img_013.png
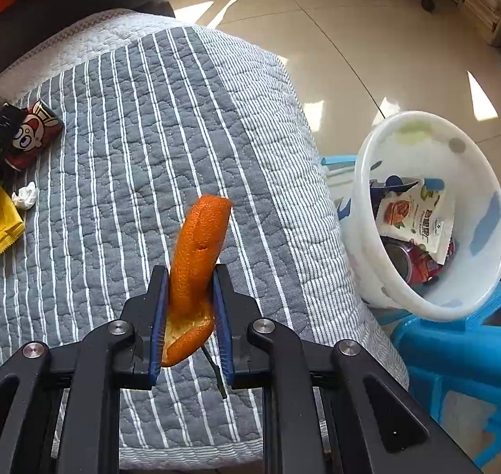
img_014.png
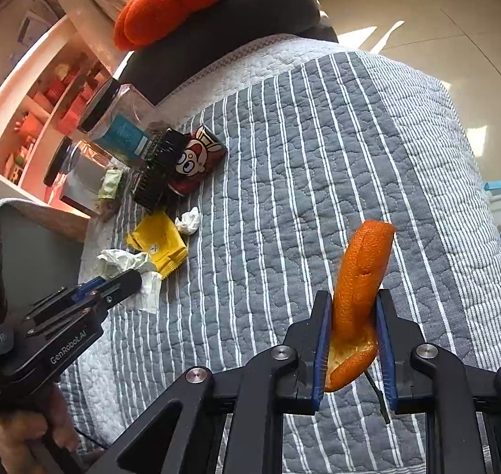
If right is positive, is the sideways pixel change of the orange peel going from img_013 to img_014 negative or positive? positive
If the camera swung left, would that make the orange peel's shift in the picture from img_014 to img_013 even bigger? no
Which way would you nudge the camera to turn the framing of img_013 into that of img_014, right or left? left
